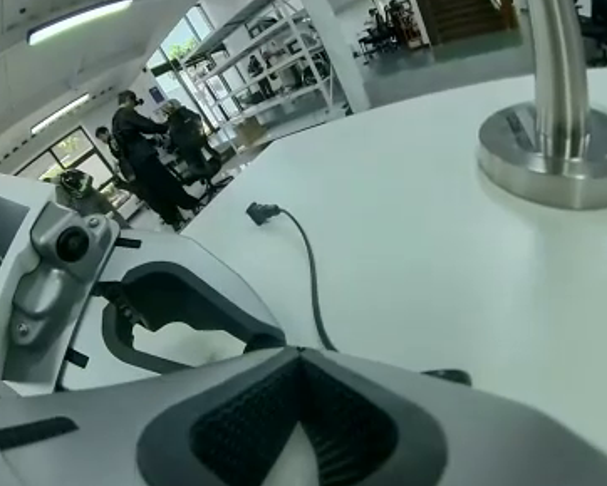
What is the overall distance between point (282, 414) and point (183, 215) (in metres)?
2.998

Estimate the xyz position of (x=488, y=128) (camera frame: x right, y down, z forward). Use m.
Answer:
(0.180, -0.109, 0.199)

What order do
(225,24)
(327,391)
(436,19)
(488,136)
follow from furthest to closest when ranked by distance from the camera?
1. (436,19)
2. (225,24)
3. (488,136)
4. (327,391)

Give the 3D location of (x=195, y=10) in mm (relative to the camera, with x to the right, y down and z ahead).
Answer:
(-1972, -4189, 3334)

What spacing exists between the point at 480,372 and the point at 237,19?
3.685m

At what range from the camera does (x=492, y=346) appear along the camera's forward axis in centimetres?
10.9

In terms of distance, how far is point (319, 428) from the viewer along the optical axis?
0.291 ft

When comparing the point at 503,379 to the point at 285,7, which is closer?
the point at 503,379

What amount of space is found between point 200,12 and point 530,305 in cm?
565.6

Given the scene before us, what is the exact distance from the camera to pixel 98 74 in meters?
2.763

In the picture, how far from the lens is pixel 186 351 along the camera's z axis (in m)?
0.209

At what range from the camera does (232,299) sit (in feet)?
0.432

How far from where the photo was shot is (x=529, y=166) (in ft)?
0.478

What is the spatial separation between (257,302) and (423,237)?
13.1 cm

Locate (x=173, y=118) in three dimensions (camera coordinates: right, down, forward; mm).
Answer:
(-1404, -1333, 2363)

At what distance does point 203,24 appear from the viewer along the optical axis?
138.00 inches

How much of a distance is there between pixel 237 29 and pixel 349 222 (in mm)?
3876

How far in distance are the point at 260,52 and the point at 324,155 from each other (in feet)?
11.352

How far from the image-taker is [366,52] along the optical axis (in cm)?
377.9

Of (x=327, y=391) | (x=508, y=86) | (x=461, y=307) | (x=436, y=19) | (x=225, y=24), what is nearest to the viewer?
(x=327, y=391)

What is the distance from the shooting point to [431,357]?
4.80 inches

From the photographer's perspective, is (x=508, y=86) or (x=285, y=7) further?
(x=285, y=7)

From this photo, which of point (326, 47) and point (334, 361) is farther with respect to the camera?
point (326, 47)
